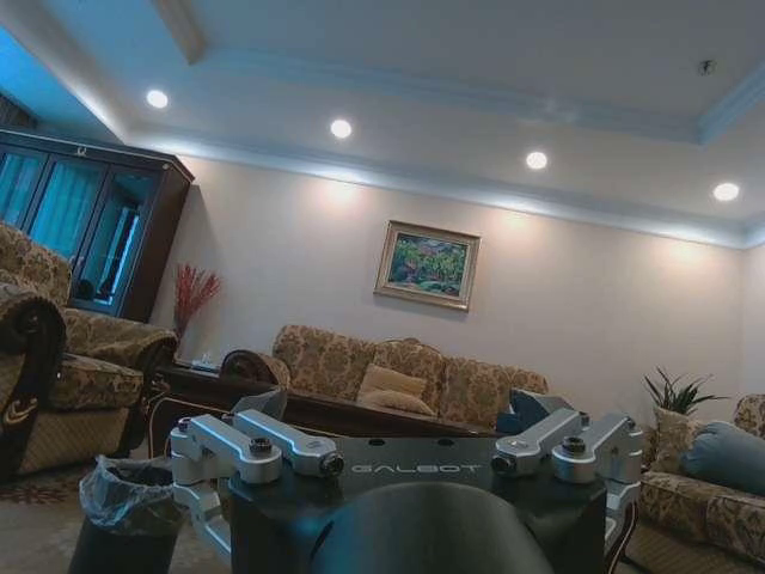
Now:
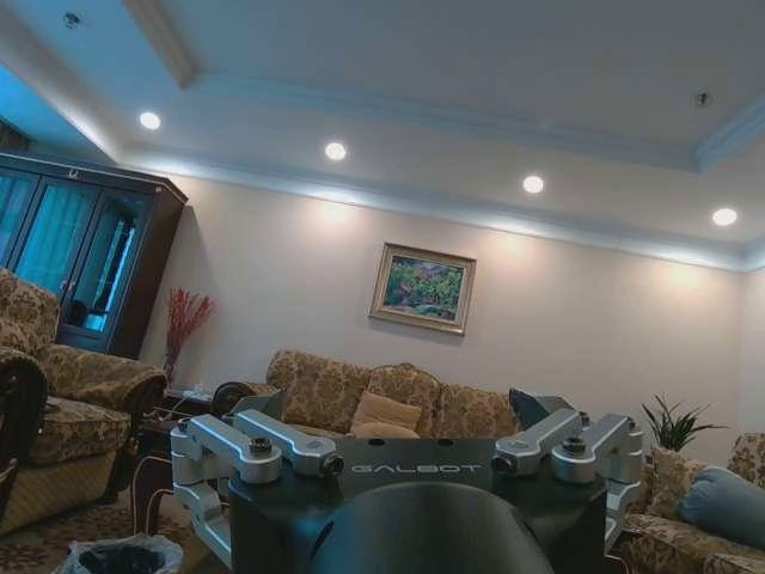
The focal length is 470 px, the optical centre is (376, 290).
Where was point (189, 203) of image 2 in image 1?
[195, 182]
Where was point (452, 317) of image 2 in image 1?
[456, 293]
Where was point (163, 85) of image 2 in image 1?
[171, 60]
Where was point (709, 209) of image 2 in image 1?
[710, 184]
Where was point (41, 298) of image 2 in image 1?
[54, 261]
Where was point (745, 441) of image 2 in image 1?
[746, 403]
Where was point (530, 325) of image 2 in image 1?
[533, 301]
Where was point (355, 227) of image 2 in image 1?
[360, 206]
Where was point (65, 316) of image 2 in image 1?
[73, 290]
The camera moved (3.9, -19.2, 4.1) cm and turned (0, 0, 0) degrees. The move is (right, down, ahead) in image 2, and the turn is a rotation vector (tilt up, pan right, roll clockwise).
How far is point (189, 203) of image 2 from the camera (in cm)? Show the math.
Match in image 1: (195, 182)
Lens distortion: small
Corrected for the turn = (195, 182) rotated by (0, 0, 0) degrees = (195, 182)
Parallax in y = 182 - 203 = -21 px
Pixels from centre = 182 - 290 = -108 px
Depth = (focal length * move down - pixels from centre * move ahead) / parallax = (470 * (-19.2) - (-108) * 4.1) / (-21) = (-9024 - (-442.8)) / (-21) = -8581.2 / (-21) = 408.6 cm
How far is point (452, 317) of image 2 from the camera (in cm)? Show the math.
Match in image 1: (456, 293)
Lens distortion: small
Corrected for the turn = (456, 293) rotated by (0, 0, 0) degrees = (456, 293)
Parallax in y = 293 - 317 = -24 px
Pixels from centre = 293 - 290 = 3 px
Depth = (focal length * move down - pixels from centre * move ahead) / parallax = (470 * (-19.2) - 3 * 4.1) / (-24) = (-9024 - 12.3) / (-24) = -9036.3 / (-24) = 376.5 cm
